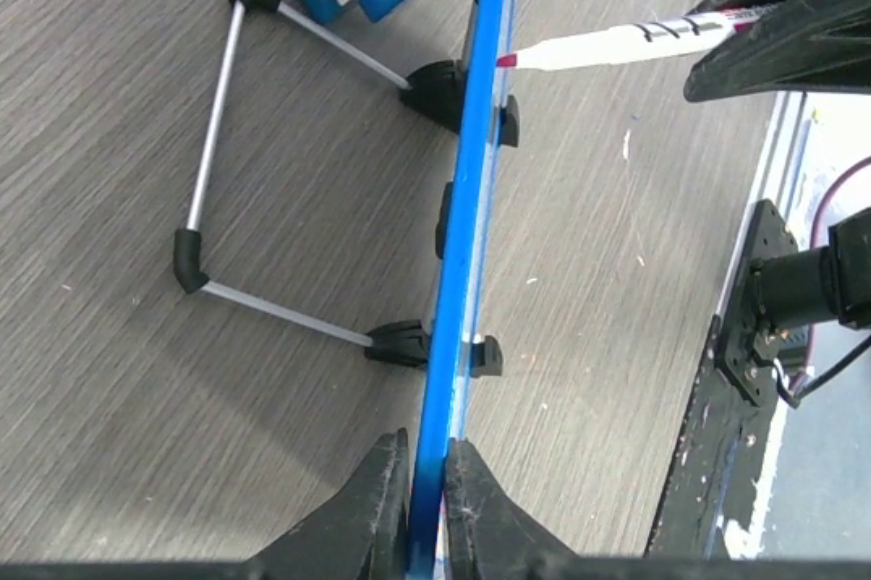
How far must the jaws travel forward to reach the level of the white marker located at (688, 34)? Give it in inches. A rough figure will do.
The white marker located at (688, 34): 5 inches.

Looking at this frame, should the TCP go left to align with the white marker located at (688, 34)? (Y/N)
N

